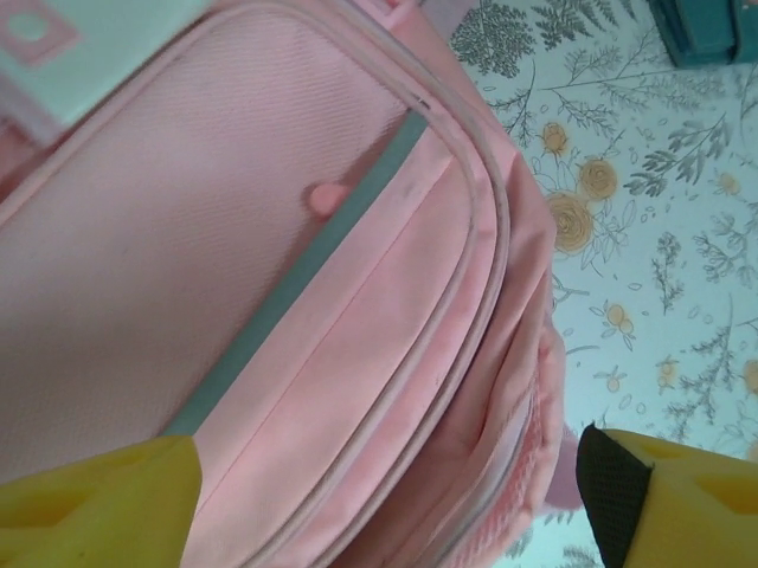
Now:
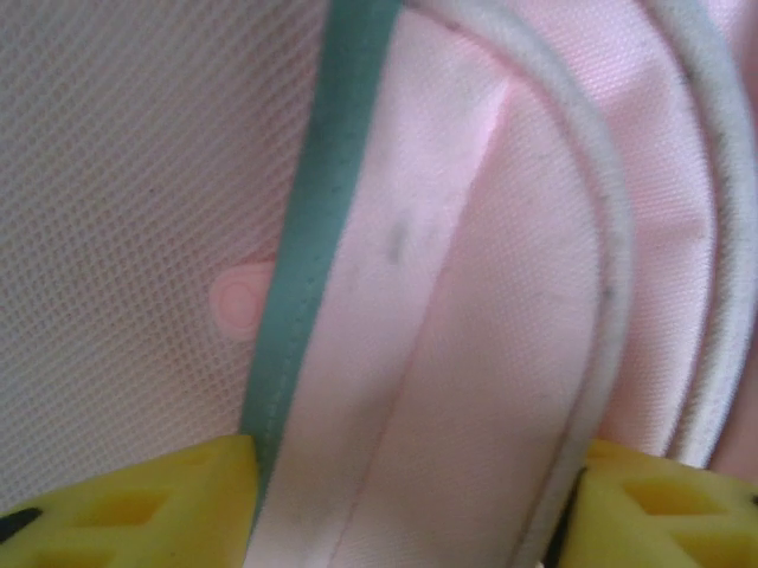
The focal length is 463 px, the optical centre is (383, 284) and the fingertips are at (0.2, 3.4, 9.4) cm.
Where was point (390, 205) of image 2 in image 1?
[409, 177]
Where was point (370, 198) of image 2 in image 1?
[403, 172]
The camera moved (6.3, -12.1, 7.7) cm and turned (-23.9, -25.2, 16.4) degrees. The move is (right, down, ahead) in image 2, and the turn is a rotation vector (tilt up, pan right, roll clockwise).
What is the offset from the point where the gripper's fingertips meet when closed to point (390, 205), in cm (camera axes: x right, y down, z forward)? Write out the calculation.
Same point in image 1: (409, 177)
Lens distortion: small
Without the rotation = (409, 177) rotated by (23.9, 25.2, -16.4) degrees = (586, -139)
Disparity in y = -139 − 205 = -344 px
Pixels from centre = -139 − 284 = -423 px
Depth = (focal length × move down − pixels from centre × move ahead) ÷ disparity = (463 × (-12.1) − (-423) × 7.7) ÷ (-344) = (-5602.3 − (-3257.1)) ÷ (-344) = -2345.2 ÷ (-344) = 6.8 cm
Right of the camera = (x − centre x) × depth ÷ focal length = (390 − 383) × 6.8 ÷ 463 = 0.1 cm
Down from the camera = (y − centre y) × depth ÷ focal length = (205 − 284) × 6.8 ÷ 463 = -1.2 cm
From the fingertips = (right, down, depth) − fingertips = (0.1, -1.2, 6.8) − (0.2, 3.4, 9.4) = (-0.1, -4.6, -2.6) cm
Would closing now pinch that exact spot? no
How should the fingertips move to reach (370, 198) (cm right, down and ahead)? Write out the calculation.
Same point in image 1: (403, 172)
Lens distortion: small
Without the rotation = (403, 172) rotated by (23.9, 25.2, -16.4) degrees = (576, -142)
Disparity in y = -142 − 198 = -340 px
Pixels from centre = -142 − 284 = -426 px
Depth = (focal length × move down − pixels from centre × move ahead) ÷ disparity = (463 × (-12.1) − (-426) × 7.7) ÷ (-340) = (-5602.3 − (-3280.2)) ÷ (-340) = -2322.1 ÷ (-340) = 6.8 cm
Right of the camera = (x − centre x) × depth ÷ focal length = (370 − 383) × 6.8 ÷ 463 = -0.2 cm
Down from the camera = (y − centre y) × depth ÷ focal length = (198 − 284) × 6.8 ÷ 463 = -1.3 cm
From the fingertips = (right, down, depth) − fingertips = (-0.2, -1.3, 6.8) − (0.2, 3.4, 9.4) = (-0.4, -4.7, -2.6) cm
Would closing now pinch that exact spot? no
